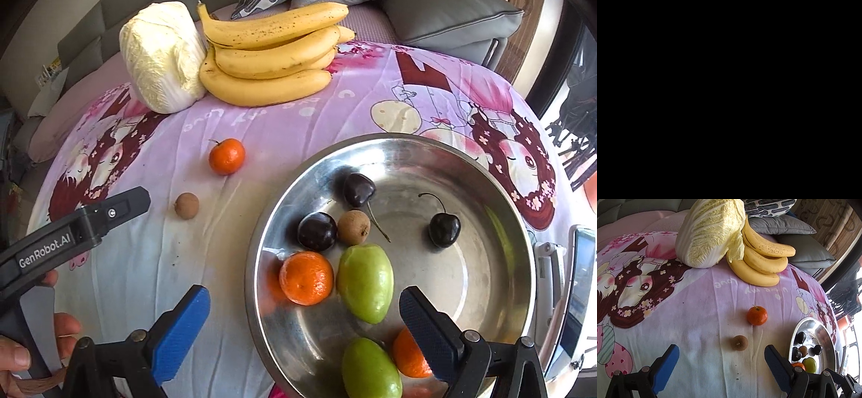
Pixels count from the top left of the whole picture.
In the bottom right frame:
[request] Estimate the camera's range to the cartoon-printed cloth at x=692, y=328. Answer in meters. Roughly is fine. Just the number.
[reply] 0.17
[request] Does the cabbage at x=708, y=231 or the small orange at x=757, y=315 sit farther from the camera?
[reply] small orange
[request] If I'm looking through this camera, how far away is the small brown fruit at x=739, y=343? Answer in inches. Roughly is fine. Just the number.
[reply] 6
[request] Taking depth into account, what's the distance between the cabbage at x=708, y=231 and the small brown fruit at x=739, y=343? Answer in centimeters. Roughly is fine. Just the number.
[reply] 18
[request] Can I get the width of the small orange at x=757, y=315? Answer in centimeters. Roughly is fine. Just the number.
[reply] 4
